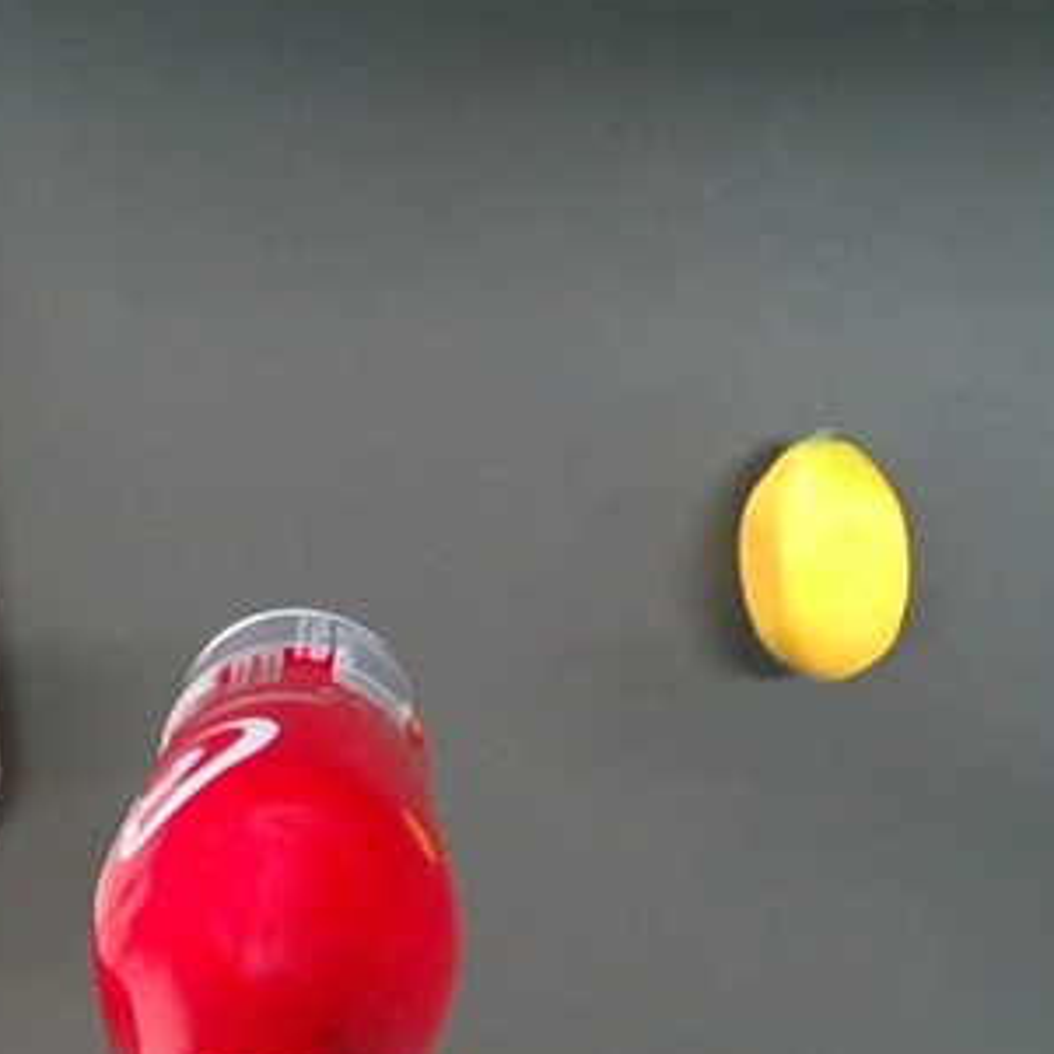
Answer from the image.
i need to know: does the coke bottle go farther from the camera or closer to the camera when it's moved to the lemon? Answer: Farther
The lemon remains still. In the picture, must the coke bottle travel down or up to get to it? Answer: Up
The lemon doesn't move. Which way, right or left, does the coke bottle need to travel in the image to reach it? Answer: Right
Is the width of the lemon smaller than 4 cm? Answer: Nope
